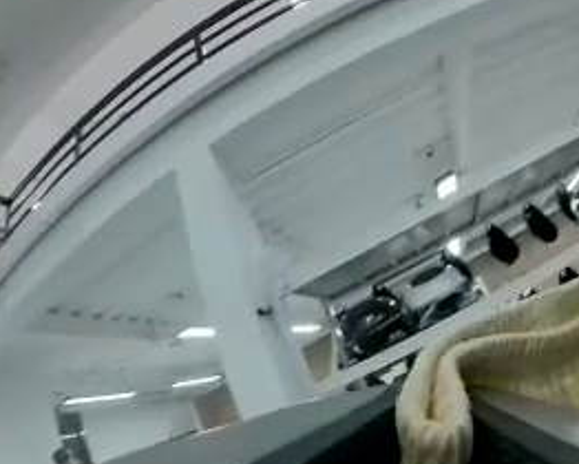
Figure out whether pixel <261, 80> or pixel <456, 275> is nearer the camera.
pixel <456, 275>
What's the camera depth reading for pixel <493, 91>?
2.21 meters
Compared with pixel <175, 9>, is pixel <321, 146> closer to the camera? Reply YES or NO.
YES
Under 3 meters from the camera, pixel <286, 332>? Reply YES or NO.
YES
What's the z-distance of pixel <500, 1> from the camera?
1.25 meters
